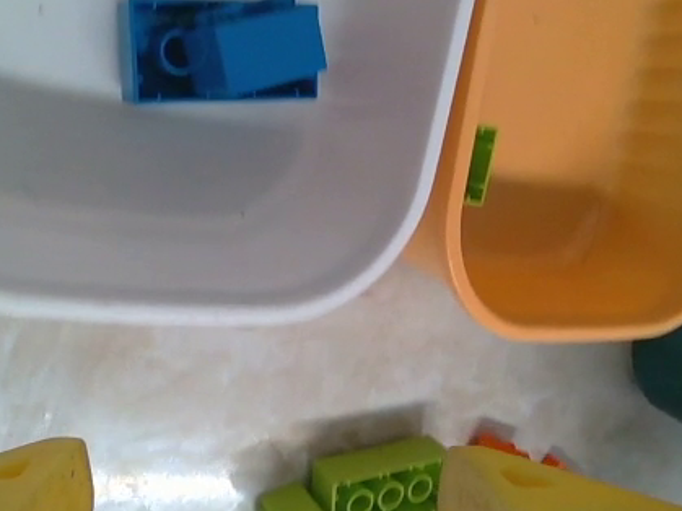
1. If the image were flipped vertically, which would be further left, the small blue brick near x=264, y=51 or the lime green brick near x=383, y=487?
the small blue brick
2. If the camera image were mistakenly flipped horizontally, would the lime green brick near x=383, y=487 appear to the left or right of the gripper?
left
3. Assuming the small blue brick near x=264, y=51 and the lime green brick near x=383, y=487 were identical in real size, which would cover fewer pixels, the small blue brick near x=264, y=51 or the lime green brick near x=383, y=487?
the lime green brick
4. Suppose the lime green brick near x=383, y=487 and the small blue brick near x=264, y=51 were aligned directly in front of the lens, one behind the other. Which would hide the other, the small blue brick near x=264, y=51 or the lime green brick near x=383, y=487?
the small blue brick
